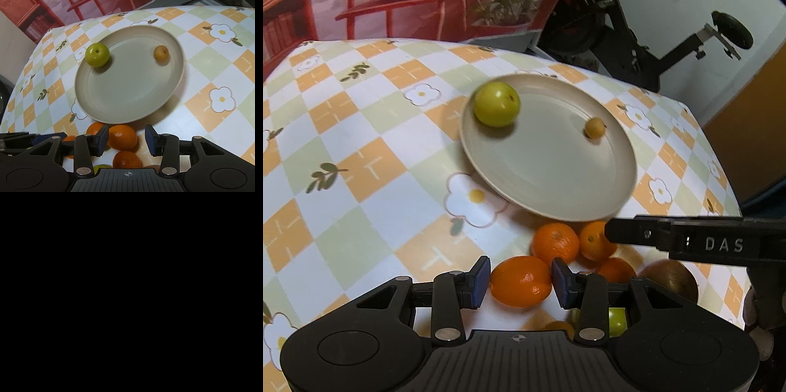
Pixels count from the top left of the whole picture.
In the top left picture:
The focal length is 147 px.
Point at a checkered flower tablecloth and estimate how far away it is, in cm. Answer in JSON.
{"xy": [221, 67], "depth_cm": 19.5}
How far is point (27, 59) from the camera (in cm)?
105.4
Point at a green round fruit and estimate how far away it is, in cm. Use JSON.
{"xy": [97, 54], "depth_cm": 25.6}
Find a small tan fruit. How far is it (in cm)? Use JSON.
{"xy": [161, 52], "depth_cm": 22.0}
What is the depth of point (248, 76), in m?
0.169
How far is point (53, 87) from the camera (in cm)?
32.8
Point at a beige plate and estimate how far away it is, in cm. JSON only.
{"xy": [126, 86], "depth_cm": 24.3}
